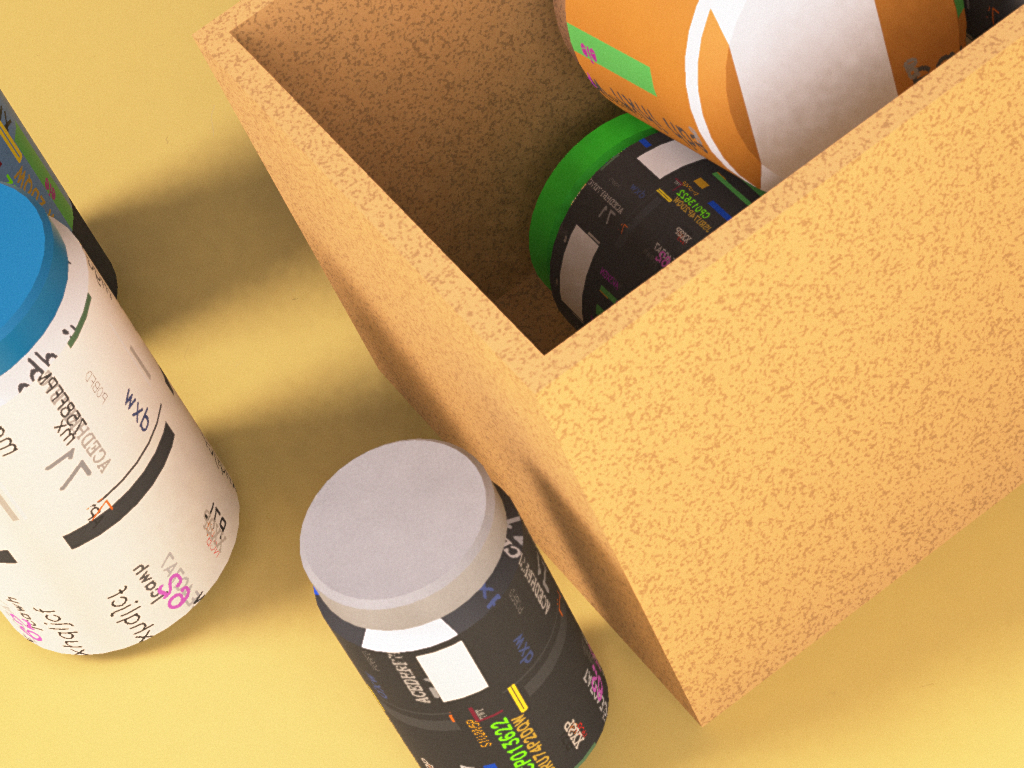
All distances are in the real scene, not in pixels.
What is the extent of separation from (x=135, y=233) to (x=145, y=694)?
21.0 centimetres

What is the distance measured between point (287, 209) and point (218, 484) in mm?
145

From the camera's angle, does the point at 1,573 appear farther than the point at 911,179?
Yes

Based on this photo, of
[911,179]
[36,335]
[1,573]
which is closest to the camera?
[911,179]

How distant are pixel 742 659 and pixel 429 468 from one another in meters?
0.119

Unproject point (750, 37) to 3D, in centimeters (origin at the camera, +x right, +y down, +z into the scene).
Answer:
(6.8, -9.8, 87.0)

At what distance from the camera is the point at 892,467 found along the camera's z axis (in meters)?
0.910

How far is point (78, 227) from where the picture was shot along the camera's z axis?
1103 mm

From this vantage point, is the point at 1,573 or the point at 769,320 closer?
the point at 769,320

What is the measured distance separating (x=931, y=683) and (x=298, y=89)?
26.8 cm

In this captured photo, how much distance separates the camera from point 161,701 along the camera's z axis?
39.53 inches

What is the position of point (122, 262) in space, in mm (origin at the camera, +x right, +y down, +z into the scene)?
(-144, -45, 1137)

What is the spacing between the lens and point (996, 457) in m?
0.936

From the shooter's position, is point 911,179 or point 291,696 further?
point 291,696

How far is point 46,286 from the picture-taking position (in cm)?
92.3

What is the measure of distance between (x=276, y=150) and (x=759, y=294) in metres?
0.180

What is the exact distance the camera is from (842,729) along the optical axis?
91.7 cm

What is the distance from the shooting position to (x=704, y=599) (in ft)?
2.943

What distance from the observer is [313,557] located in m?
0.871

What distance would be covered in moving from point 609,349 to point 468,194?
0.224 metres

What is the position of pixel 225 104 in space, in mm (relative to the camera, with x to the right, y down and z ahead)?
(-109, -107, 1172)

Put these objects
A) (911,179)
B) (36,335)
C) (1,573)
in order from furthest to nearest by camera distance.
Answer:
(1,573) → (36,335) → (911,179)

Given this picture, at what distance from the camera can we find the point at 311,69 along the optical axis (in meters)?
0.959
